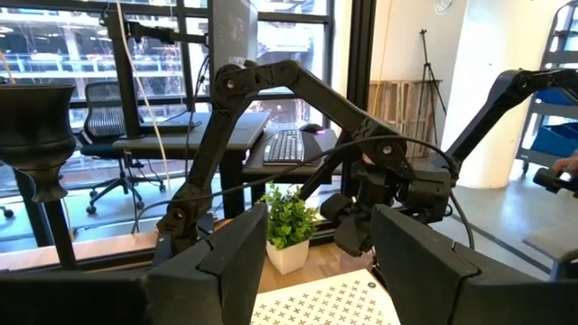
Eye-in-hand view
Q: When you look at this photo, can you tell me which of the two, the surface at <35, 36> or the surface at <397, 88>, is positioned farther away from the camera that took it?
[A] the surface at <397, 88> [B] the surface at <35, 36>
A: [A] the surface at <397, 88>
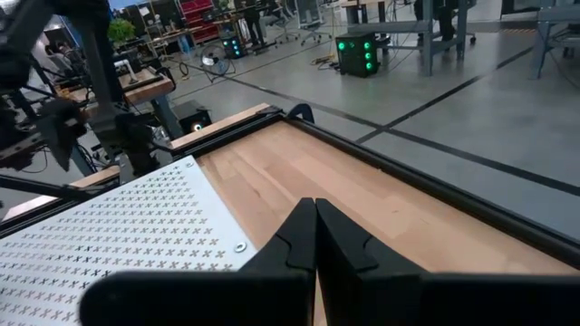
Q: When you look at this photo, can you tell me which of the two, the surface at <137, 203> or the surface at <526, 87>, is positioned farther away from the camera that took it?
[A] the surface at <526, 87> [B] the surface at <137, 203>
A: [A] the surface at <526, 87>
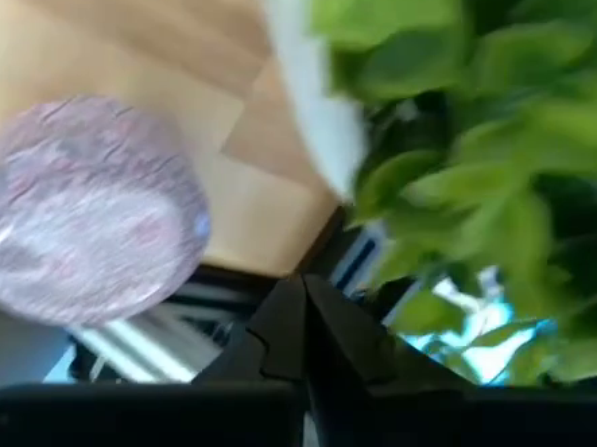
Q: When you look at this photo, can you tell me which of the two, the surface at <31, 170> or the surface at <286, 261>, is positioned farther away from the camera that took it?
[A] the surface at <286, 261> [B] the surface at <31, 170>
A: [A] the surface at <286, 261>
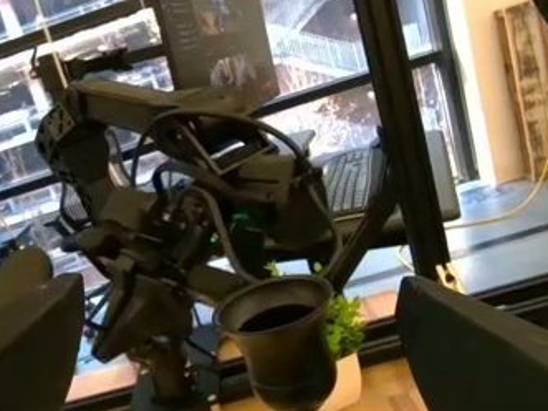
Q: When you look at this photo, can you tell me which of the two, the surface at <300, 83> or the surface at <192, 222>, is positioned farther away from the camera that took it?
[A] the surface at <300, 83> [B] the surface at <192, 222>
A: [A] the surface at <300, 83>
